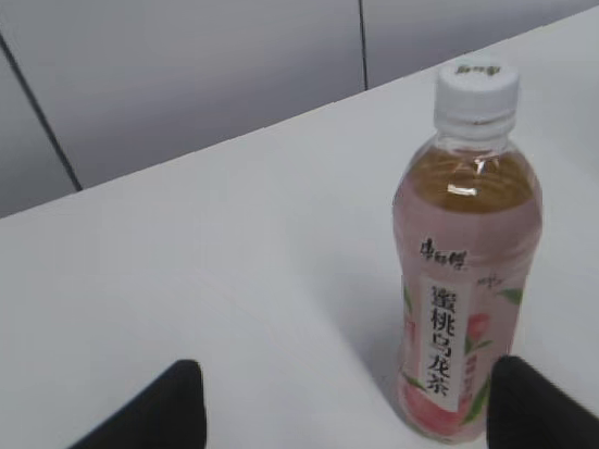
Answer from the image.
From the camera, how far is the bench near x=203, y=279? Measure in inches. It's about 17.0 inches away.
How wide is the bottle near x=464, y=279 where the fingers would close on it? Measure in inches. I'd say 2.3 inches.
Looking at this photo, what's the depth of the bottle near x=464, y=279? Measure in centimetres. I'd say 22.0 centimetres.
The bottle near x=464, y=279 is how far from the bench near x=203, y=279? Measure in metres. The distance is about 0.264 metres.
